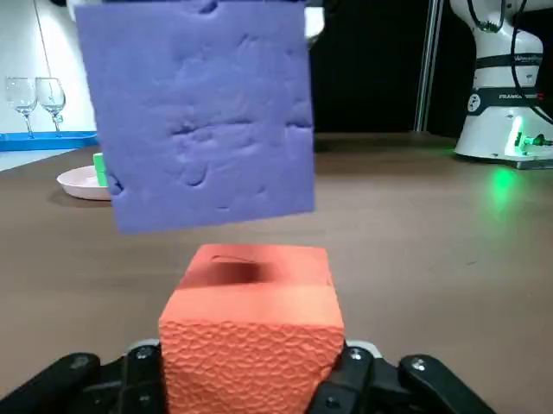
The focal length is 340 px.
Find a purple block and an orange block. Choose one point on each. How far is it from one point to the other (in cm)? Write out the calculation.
Purple block: at (203, 112), depth ≈ 8.6 cm
Orange block: at (251, 332), depth ≈ 10.5 cm
Gap in the image plane ≈ 6.4 cm
Depth gap = 10.5 - 8.6 = 1.9 cm
Distance = sqrt(gap in the image plane^2 + depth gap^2) = sqrt(6.4^2 + 1.9^2) = 6.7 cm
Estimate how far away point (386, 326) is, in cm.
19.7
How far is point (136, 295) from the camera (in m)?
0.228
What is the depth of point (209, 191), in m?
0.092
